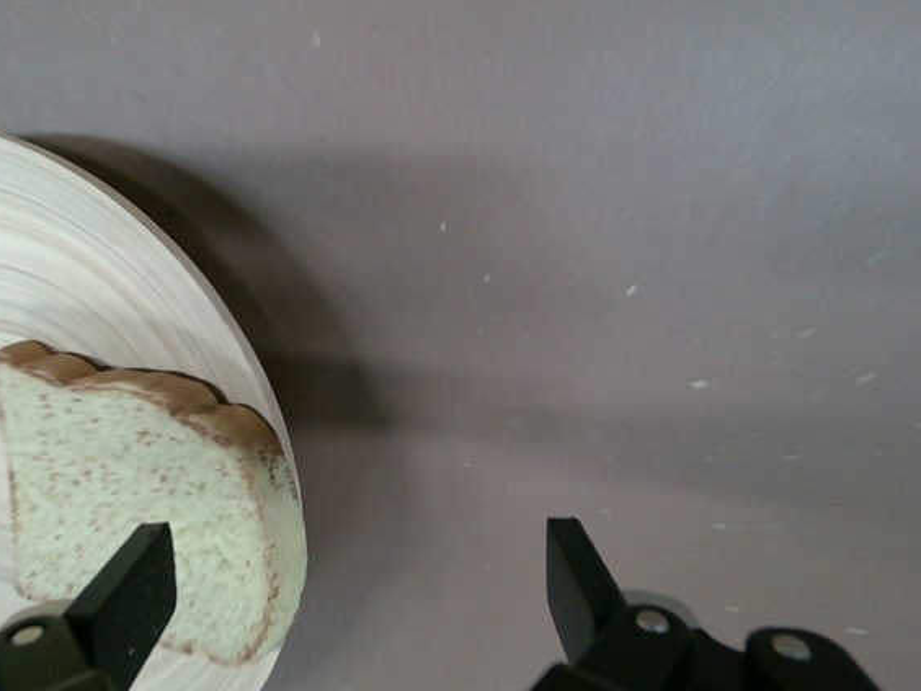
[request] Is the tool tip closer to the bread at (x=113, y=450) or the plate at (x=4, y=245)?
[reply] the bread
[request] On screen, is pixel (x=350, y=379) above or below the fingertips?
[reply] above
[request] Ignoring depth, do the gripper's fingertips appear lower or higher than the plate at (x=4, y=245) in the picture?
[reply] lower
